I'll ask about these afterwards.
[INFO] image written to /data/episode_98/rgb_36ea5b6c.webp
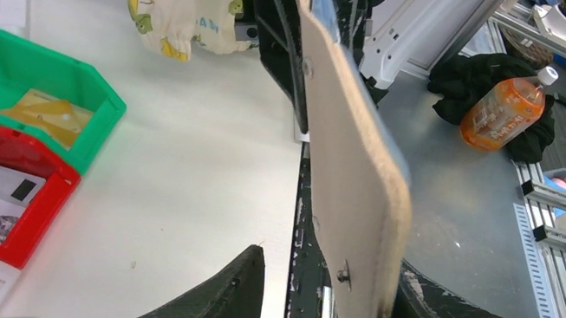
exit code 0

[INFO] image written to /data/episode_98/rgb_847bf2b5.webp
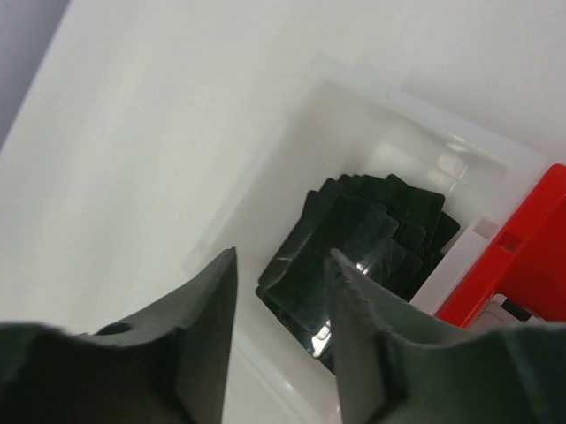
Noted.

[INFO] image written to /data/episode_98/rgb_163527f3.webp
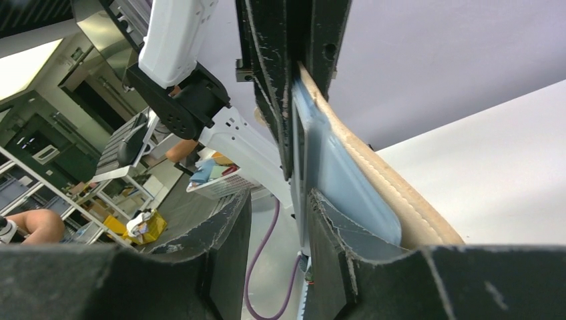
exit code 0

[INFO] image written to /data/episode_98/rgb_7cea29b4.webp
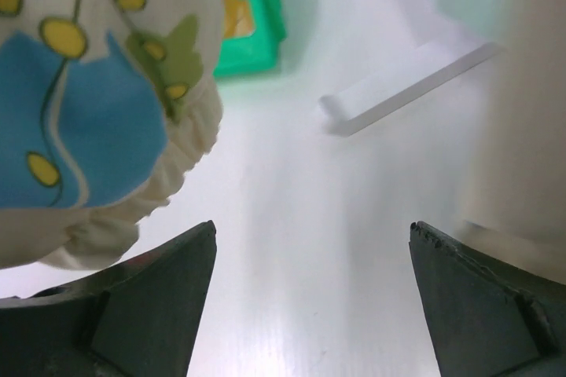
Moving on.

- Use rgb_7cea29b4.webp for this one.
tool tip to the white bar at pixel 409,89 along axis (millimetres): 151
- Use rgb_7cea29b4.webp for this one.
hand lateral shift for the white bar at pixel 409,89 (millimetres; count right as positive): +76
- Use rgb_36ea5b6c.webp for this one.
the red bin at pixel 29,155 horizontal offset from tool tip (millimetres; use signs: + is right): -311
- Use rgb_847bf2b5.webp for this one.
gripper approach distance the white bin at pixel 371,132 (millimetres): 120
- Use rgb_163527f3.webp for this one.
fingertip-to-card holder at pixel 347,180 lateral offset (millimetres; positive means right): +27
